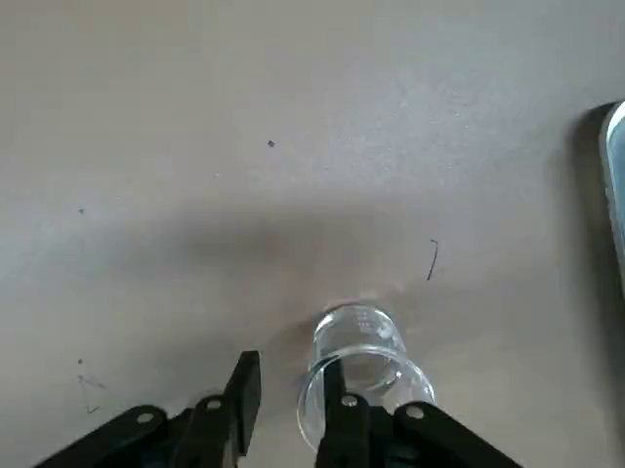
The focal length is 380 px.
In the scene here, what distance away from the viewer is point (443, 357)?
191mm

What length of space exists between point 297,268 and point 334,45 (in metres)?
0.108

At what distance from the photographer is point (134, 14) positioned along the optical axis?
178 millimetres

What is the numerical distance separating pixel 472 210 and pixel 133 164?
0.550 ft

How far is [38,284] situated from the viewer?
19.7 cm

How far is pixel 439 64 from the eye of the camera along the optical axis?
0.174 metres

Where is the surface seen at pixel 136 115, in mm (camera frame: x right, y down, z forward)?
(-87, -59, 184)

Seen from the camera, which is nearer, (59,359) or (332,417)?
(332,417)

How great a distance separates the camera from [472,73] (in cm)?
17.4

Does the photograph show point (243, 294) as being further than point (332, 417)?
Yes

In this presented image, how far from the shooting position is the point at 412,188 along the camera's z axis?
182mm

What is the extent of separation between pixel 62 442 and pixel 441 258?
0.228 m

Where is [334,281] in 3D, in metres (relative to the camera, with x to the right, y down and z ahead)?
(0.010, 0.023, 0.189)

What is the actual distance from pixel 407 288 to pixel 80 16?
0.673ft

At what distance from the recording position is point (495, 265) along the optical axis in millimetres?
184

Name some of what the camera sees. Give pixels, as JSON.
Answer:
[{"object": "clear measuring cup", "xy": [364, 361]}]

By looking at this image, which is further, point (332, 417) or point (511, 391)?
point (511, 391)

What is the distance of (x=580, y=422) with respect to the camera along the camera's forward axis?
191mm
